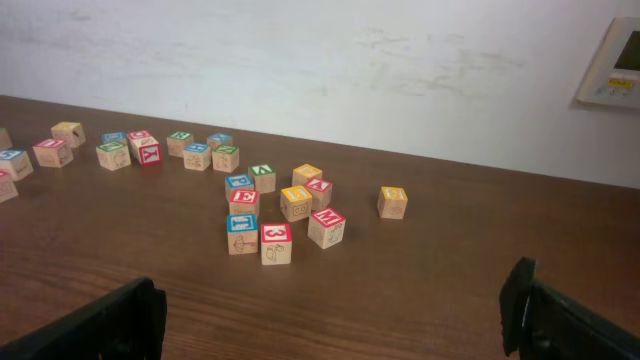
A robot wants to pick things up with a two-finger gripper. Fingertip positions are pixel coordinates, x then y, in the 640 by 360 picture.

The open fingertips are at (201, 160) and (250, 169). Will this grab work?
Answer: No

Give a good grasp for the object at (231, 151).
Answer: [[222, 176], [246, 157]]

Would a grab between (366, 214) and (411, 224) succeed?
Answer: No

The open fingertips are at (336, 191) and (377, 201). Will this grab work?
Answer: No

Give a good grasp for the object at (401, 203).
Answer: [[368, 203], [411, 214]]

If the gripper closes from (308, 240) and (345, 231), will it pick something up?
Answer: Yes

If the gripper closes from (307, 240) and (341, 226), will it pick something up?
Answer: Yes

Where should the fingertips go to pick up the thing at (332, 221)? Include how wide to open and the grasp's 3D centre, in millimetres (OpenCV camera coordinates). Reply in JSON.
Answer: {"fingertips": [[305, 220], [347, 247]], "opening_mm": 64, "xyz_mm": [10, 64, 379]}

